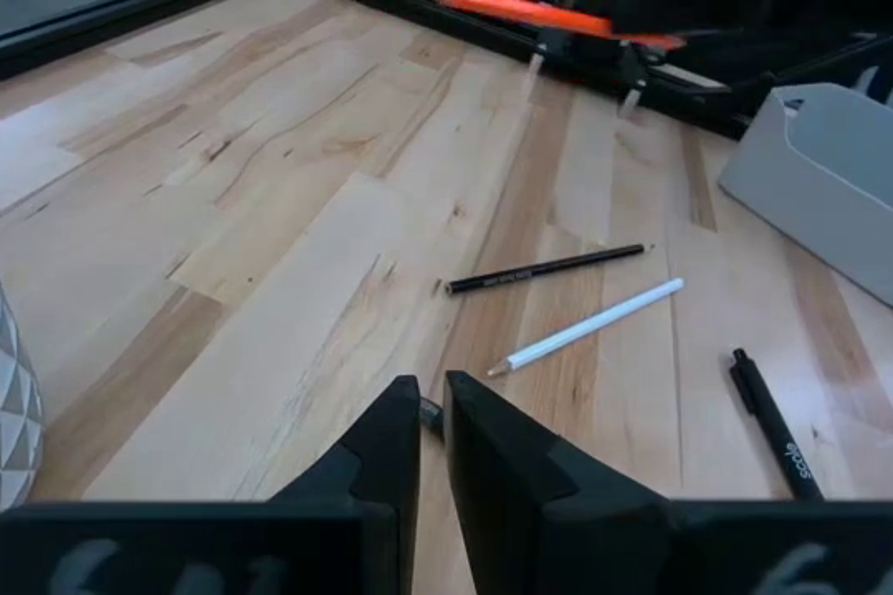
If my eyes are on the black pen at (758, 399) and I'm where the camera is, should I glance right or left to spot the white pencil at (581, 329)?

left

Which half of the picture would contain the black pen at (758, 399), left or right, after a flip that keeps the left and right edges where they are?

right

